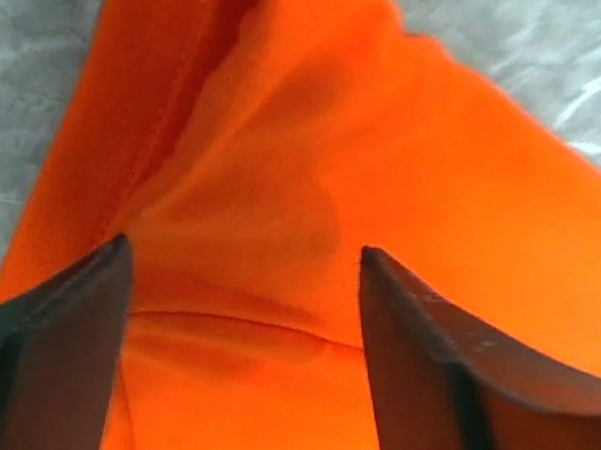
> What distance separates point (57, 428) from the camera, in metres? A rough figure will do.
about 0.10 m
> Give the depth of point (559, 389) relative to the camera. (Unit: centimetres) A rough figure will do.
about 7 cm
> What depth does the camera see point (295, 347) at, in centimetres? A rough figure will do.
about 20 cm
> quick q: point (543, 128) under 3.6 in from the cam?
nope
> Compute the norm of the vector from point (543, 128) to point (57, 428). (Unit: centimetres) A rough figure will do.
about 16 cm
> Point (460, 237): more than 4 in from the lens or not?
yep
